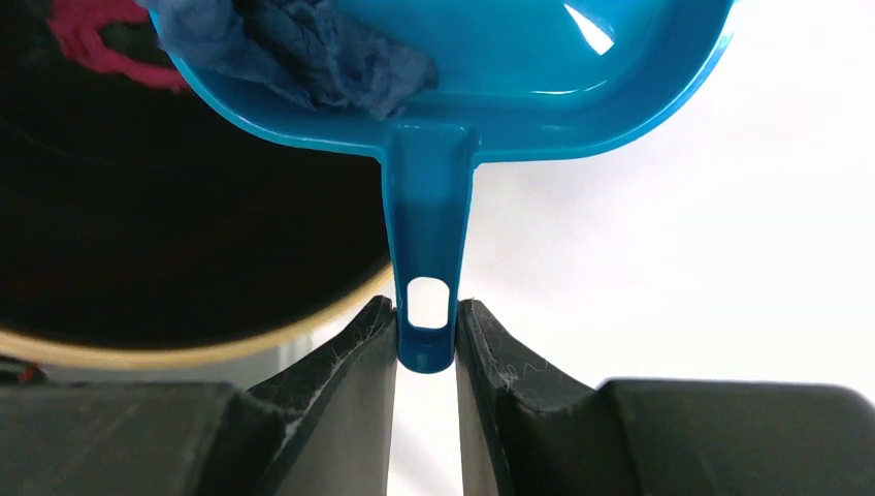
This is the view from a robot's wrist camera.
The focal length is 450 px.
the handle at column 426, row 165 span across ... 2 cm.
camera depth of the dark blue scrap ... 10 cm.
